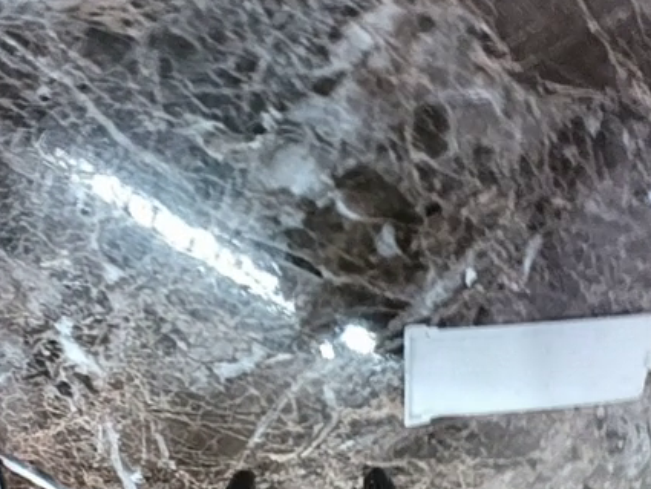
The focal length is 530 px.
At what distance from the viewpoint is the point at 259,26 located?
0.311 feet

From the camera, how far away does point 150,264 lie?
0.383 feet

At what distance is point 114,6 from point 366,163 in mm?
62

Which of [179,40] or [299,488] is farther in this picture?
[299,488]

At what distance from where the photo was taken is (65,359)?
132 mm

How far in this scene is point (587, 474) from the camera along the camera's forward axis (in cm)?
12.7

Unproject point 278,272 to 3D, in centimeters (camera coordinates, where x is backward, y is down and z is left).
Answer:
(-11.4, 0.6, 1.0)

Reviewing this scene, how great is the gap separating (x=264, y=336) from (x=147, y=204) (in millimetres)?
40

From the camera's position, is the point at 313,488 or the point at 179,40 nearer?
the point at 179,40

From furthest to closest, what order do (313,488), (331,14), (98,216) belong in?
1. (313,488)
2. (98,216)
3. (331,14)

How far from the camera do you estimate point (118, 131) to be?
106mm

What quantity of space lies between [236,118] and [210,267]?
0.03m

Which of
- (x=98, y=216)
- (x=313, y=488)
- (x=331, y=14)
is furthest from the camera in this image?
(x=313, y=488)

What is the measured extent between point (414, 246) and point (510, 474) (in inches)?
2.90

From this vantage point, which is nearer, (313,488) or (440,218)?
(440,218)

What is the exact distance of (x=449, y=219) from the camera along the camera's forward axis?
105mm

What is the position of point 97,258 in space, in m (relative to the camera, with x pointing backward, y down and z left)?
(-0.118, 0.004, 0.055)

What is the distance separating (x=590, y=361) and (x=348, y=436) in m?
0.06

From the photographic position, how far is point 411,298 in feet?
0.37

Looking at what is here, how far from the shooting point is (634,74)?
0.09 m

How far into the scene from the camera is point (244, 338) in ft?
0.40

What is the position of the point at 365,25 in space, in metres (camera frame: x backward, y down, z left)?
(-0.093, -0.041, -0.008)

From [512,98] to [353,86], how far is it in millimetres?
31
